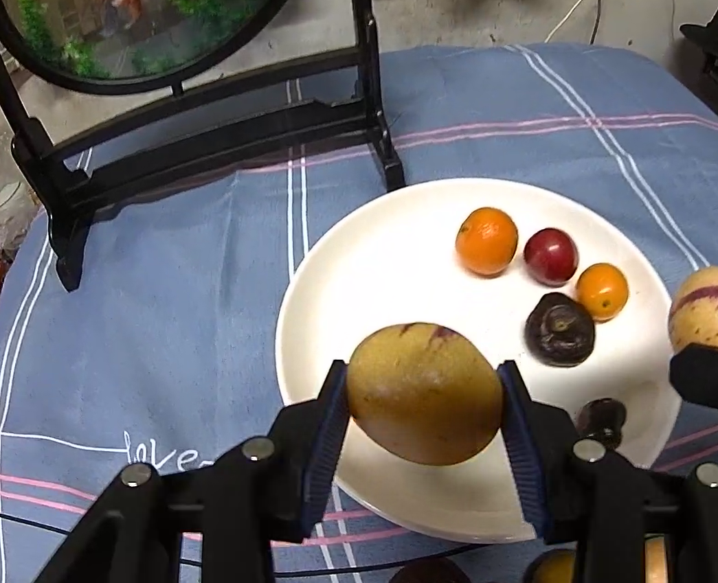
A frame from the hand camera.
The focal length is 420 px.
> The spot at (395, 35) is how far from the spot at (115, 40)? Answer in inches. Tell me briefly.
Straight line: 32.1 in.
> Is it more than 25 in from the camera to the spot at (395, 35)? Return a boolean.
True
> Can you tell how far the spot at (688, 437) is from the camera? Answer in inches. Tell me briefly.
About 7.7 in.
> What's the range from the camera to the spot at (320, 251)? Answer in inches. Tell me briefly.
11.3 in, roughly.
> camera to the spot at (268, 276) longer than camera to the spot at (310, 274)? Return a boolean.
True
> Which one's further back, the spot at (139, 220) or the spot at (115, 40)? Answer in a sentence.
It would be the spot at (139, 220).
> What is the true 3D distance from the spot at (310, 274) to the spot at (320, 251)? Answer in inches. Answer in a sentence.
It comes to 0.7 in.
